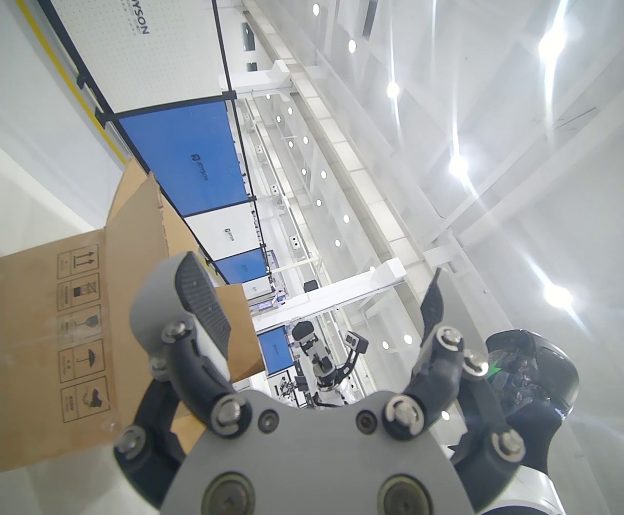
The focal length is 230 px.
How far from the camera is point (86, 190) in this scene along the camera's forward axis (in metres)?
1.459

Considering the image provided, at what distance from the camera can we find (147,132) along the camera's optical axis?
2084 millimetres

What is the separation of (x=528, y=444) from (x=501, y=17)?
15.332ft

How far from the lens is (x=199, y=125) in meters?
2.170

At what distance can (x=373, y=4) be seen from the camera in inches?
161.36

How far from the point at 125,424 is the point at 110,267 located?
0.534 feet

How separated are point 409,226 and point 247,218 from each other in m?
3.439

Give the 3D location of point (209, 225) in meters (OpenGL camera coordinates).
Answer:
(-1.600, 0.473, -3.396)

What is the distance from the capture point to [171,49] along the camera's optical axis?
1.655 metres

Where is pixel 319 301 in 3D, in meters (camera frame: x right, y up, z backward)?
(0.020, -1.068, -5.660)

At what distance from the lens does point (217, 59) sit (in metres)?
1.805

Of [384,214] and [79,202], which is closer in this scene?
[79,202]

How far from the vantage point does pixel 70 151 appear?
4.530 feet

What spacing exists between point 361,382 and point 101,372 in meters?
6.872

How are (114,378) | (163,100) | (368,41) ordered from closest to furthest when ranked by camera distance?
(114,378), (163,100), (368,41)

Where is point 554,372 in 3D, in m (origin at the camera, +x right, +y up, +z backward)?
(0.466, -0.230, -0.423)

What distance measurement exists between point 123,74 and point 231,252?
2.853m

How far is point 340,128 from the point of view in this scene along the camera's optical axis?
5928 mm

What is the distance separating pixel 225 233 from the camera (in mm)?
3667

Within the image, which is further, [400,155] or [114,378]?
[400,155]

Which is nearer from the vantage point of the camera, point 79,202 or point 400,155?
point 79,202

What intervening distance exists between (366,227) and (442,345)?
18.831 ft

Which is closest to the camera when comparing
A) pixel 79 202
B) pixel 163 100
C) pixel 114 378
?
pixel 114 378
